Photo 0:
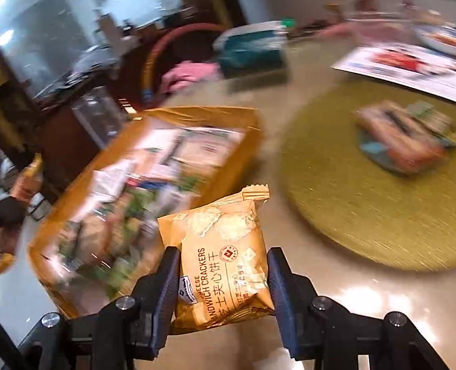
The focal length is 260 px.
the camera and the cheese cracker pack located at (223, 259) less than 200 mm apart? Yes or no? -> Yes.
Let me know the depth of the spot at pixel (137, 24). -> 1201 mm.
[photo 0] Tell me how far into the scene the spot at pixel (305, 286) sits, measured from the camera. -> 87 mm.
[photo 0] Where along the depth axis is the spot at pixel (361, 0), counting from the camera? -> 525 mm.
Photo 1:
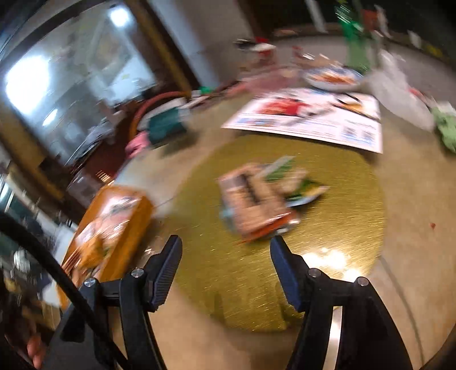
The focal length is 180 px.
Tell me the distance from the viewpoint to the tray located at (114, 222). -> 256 mm.
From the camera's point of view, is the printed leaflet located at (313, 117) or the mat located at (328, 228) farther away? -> The printed leaflet.
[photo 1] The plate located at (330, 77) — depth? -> 342 mm.
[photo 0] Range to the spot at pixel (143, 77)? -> 1216 mm.
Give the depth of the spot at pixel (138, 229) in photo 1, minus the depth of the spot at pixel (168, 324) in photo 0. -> 168 mm.
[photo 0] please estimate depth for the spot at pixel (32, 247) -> 279 mm.
